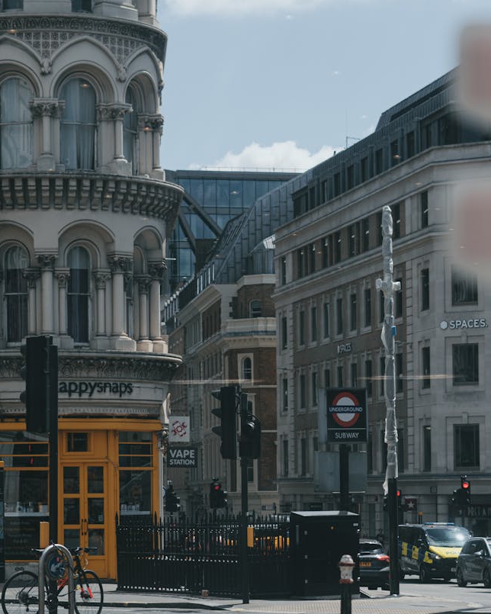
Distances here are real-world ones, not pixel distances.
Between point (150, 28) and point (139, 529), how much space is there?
1492 centimetres

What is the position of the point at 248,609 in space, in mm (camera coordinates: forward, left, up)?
(28624, -64, -5643)

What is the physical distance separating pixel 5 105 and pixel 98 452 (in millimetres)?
9621

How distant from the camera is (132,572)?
1364 inches

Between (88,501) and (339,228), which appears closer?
(88,501)

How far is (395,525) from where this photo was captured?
3350 centimetres

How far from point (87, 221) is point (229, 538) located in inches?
494

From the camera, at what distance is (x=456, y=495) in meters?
63.8

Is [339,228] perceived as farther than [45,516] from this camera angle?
Yes

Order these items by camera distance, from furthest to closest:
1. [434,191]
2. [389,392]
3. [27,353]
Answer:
[389,392]
[27,353]
[434,191]

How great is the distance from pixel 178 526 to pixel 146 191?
12.2 meters

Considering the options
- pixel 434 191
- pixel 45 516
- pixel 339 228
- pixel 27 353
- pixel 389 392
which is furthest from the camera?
pixel 339 228

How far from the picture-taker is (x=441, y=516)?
233ft

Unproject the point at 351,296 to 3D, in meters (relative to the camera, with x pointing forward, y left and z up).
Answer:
(76.50, -5.30, 0.53)

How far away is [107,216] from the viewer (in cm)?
4144

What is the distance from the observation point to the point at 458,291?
255cm

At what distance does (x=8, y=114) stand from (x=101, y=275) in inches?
196

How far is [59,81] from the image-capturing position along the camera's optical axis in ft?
133

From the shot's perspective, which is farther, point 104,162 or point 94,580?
point 104,162

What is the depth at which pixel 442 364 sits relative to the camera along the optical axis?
68058mm

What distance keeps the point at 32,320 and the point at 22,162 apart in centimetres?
424

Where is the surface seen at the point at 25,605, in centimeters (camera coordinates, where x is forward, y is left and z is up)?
(2334, 334, -453)

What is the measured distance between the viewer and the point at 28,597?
23422 mm
